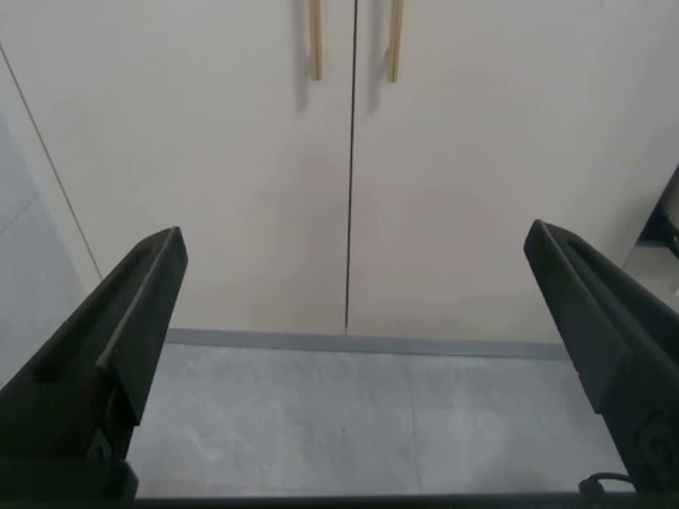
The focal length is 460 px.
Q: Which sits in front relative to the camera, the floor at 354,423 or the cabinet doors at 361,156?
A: The cabinet doors.
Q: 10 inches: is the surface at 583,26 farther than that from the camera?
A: Yes.
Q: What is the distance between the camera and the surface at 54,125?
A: Looks like 22.8 inches.
